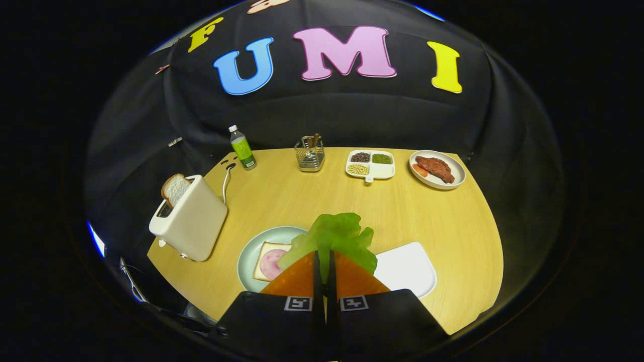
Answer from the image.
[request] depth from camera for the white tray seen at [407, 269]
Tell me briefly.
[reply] It's 264mm away.
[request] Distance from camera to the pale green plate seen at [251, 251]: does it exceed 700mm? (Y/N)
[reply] N
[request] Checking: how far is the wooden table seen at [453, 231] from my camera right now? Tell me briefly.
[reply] About 307mm from the camera.
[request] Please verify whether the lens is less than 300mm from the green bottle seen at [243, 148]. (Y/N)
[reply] N
